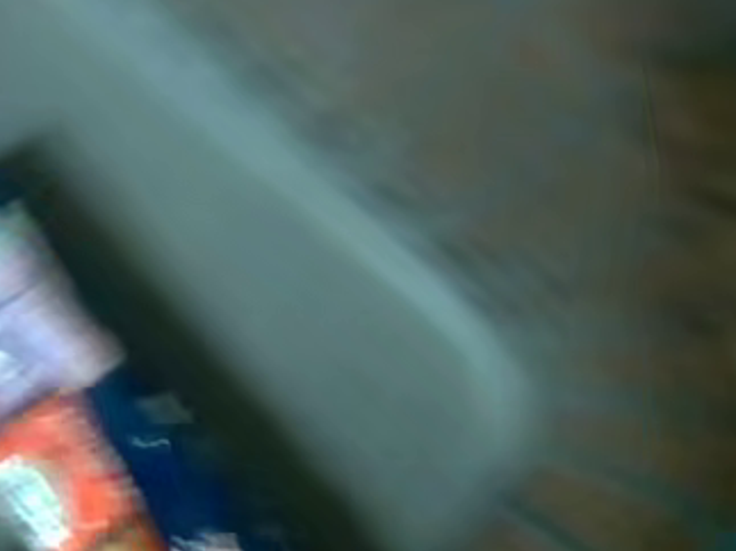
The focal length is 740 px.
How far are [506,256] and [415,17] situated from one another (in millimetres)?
138

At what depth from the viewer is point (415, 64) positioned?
39.7 centimetres

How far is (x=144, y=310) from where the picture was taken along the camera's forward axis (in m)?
0.350

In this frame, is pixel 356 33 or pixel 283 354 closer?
pixel 283 354

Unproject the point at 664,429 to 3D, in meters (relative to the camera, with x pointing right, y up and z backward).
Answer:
(0.162, -0.084, -0.408)

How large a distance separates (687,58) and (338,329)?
258mm

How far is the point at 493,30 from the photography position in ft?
1.341

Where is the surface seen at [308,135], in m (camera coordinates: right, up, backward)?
(-0.030, 0.072, -0.379)

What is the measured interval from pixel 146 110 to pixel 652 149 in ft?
0.912

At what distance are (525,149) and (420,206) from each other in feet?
0.228

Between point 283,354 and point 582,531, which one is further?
point 582,531

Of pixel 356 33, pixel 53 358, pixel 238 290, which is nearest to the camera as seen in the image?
pixel 53 358

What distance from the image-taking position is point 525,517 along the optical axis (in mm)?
387

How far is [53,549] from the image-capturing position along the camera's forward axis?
28.9cm

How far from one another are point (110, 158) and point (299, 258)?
10.5cm

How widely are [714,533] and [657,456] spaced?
0.051 m

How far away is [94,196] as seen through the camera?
13.93 inches

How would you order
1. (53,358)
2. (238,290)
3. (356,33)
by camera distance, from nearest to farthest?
(53,358)
(238,290)
(356,33)

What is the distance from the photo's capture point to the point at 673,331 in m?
0.415

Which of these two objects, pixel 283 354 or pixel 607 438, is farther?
pixel 607 438

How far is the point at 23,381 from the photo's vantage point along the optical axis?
295mm

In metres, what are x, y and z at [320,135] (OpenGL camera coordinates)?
(-0.025, 0.072, -0.381)

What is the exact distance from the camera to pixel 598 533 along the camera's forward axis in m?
0.394
